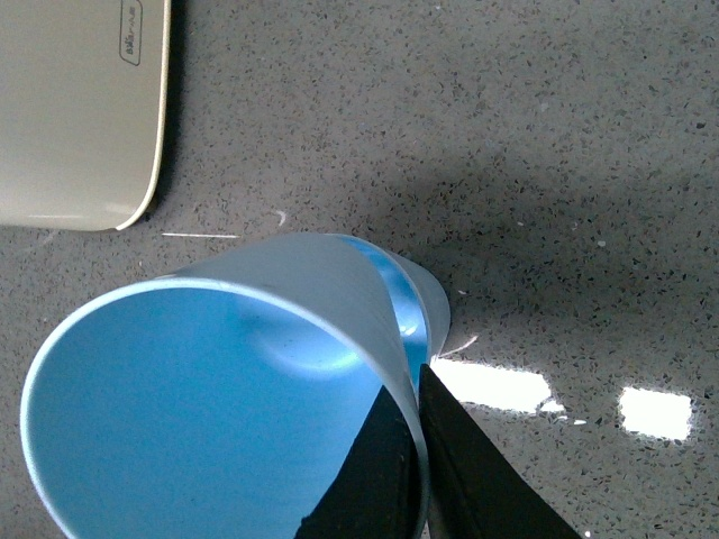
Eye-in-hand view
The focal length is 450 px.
From the viewpoint of this shot, is the held cup at <215, 393> under 9 centimetres away? (Y/N) -> N.
From the viewpoint of this shot, is the spot at <464, 74> under 10 centimetres away? (Y/N) -> N.
From the viewpoint of this shot, is the spot at <275, 221> under 40 centimetres away? (Y/N) -> Y.
From the viewpoint of this shot, is the spot at <201, 26> under 10 centimetres away? (Y/N) -> N.
